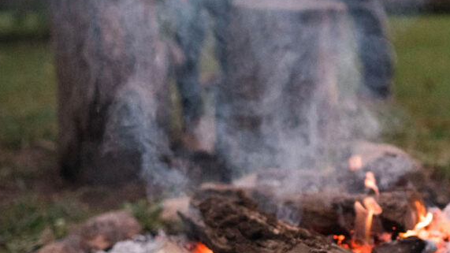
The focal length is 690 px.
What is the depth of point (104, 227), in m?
3.40
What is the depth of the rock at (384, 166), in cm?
336.1
